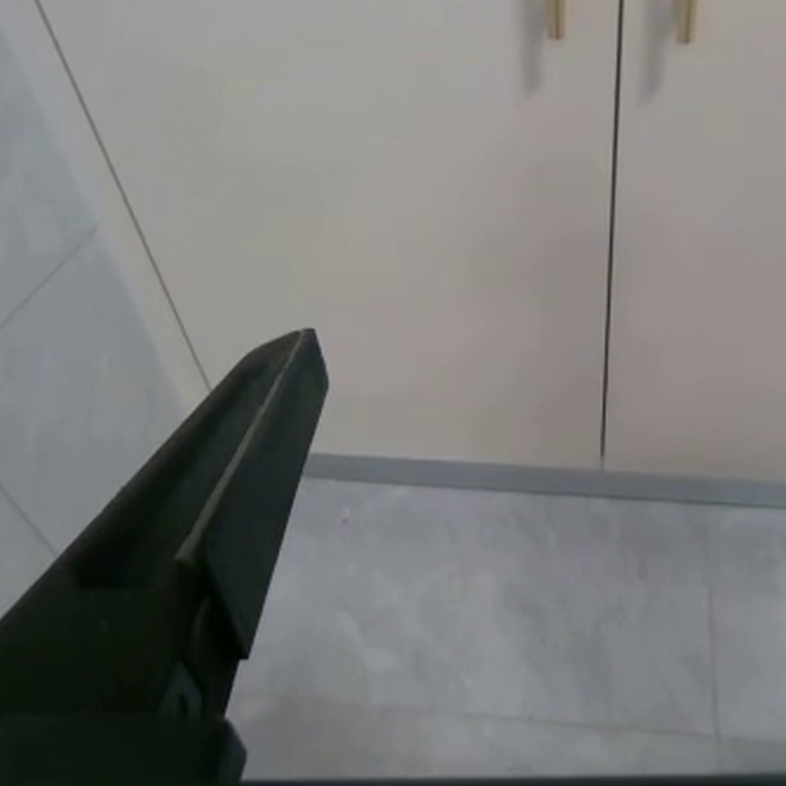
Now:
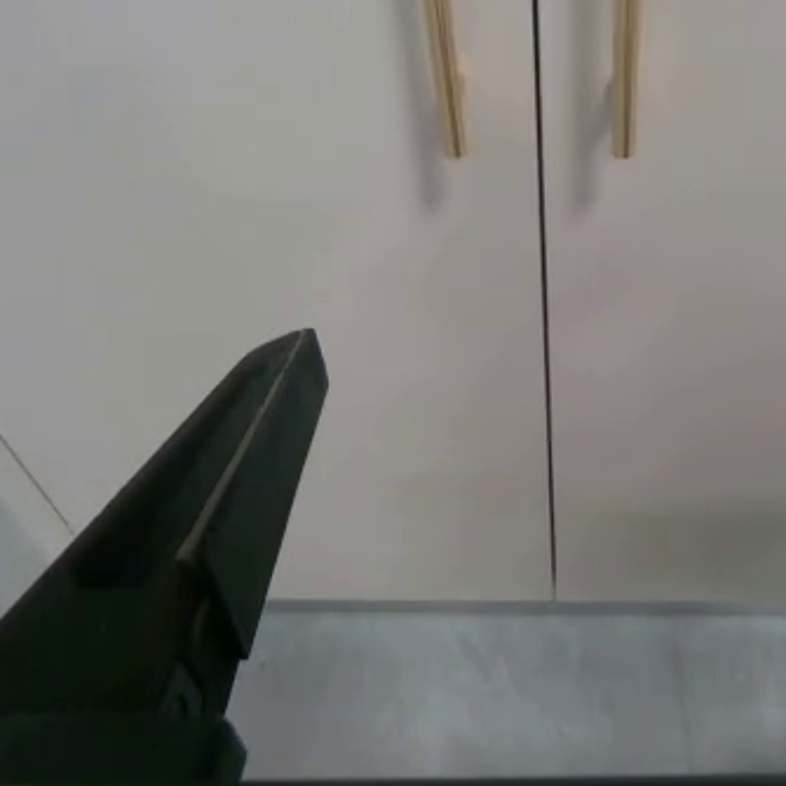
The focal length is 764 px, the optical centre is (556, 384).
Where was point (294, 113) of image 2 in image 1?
[438, 1]
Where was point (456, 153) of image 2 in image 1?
[556, 35]
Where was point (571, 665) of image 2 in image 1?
[611, 539]
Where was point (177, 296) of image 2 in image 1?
[329, 154]
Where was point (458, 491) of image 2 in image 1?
[530, 348]
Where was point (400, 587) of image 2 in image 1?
[471, 444]
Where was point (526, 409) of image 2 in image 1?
[592, 271]
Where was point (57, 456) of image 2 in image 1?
[212, 296]
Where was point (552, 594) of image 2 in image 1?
[601, 464]
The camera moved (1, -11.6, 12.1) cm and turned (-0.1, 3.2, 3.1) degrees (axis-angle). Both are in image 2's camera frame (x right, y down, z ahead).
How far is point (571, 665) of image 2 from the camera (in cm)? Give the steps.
Same point in image 1: (611, 539)
Lens distortion: small
Without the rotation = (611, 539) rotated by (0.1, -3.2, -3.1) degrees = (576, 535)
Parallax in y = 535 - 665 = -130 px
Pixels from centre = 535 - 384 = 151 px
Depth = (focal length * move down - pixels from centre * move ahead) / parallax = (764 * (-11.6) - 151 * 12.1) / (-130) = (-8862.4 - 1827.1) / (-130) = -10689.5 / (-130) = 82.2 cm
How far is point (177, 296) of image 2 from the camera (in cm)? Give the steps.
Same point in image 1: (329, 154)
Lens distortion: small
Without the rotation = (329, 154) rotated by (0.1, -3.2, -3.1) degrees = (269, 162)
Parallax in y = 162 - 296 = -134 px
Pixels from centre = 162 - 384 = -222 px
Depth = (focal length * move down - pixels from centre * move ahead) / parallax = (764 * (-11.6) - (-222) * 12.1) / (-134) = (-8862.4 - (-2686.2)) / (-134) = -6176.2 / (-134) = 46.1 cm
